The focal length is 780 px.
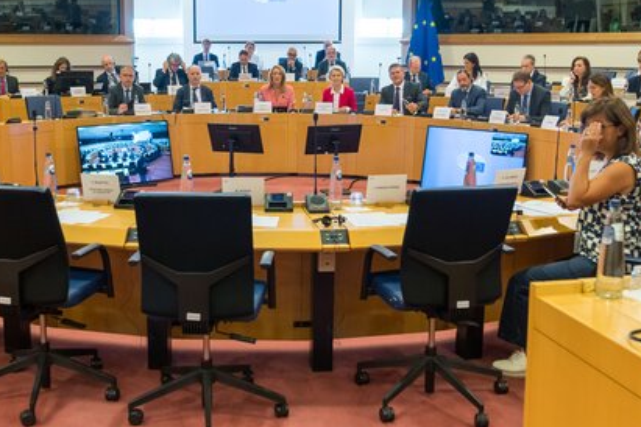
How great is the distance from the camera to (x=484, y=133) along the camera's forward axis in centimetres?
628

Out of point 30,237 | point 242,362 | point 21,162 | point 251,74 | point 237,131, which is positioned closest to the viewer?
point 30,237

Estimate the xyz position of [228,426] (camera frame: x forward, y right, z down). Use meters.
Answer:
(3.52, -0.41, 0.95)

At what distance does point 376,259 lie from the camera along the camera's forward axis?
431cm

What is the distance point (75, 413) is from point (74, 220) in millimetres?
1061

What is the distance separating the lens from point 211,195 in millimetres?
3152

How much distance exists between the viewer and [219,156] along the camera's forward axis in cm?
881

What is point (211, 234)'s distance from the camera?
3.22 metres

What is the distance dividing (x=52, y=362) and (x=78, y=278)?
43 centimetres

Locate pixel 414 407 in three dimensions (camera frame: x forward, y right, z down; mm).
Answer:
(3777, 432, 908)

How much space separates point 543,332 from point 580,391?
0.25m

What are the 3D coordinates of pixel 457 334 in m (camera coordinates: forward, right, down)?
(4.44, 0.75, 0.66)

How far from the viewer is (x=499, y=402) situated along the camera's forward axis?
3851mm

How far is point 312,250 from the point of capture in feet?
12.3

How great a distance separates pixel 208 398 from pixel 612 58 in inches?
460

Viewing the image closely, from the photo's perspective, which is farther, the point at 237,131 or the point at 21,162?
the point at 21,162

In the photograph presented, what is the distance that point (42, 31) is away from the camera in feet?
43.6

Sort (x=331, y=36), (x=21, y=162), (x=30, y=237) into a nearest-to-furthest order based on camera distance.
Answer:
(x=30, y=237)
(x=21, y=162)
(x=331, y=36)

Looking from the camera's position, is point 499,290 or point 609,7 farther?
point 609,7

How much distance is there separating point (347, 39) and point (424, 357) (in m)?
12.6

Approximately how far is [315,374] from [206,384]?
751 millimetres

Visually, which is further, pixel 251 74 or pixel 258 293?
pixel 251 74

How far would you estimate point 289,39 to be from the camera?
51.3 feet
